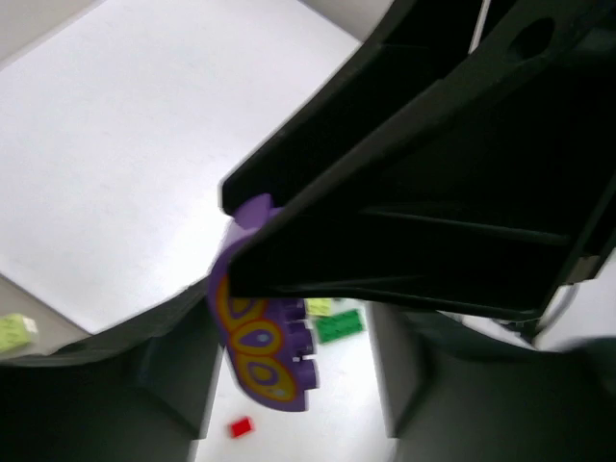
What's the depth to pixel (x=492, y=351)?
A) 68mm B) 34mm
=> A
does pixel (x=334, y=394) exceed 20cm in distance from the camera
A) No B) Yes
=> B
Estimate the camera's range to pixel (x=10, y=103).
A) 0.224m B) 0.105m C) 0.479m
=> C
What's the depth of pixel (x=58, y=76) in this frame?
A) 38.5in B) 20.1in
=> B
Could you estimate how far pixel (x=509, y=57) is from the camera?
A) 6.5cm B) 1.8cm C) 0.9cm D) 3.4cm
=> A
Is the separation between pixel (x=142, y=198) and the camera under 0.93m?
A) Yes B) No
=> A
